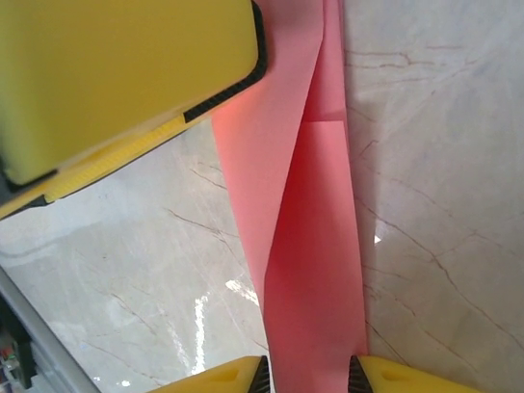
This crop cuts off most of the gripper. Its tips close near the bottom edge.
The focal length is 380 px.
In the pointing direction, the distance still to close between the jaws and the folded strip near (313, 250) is 0.4 in.
